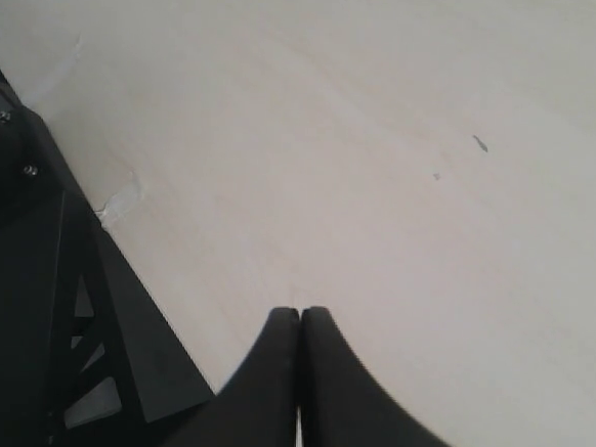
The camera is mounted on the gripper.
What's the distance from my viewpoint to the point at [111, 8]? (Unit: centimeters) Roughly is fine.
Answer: 47 cm from the camera.
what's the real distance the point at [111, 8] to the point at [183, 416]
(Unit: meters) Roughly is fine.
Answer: Close to 0.38 m.
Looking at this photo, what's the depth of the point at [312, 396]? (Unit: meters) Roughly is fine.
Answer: It's roughly 0.09 m from the lens.
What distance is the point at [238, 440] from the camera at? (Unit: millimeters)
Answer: Estimated at 68 mm.
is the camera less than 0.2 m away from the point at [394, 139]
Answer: No
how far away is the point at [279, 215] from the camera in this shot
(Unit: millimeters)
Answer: Its depth is about 331 mm.
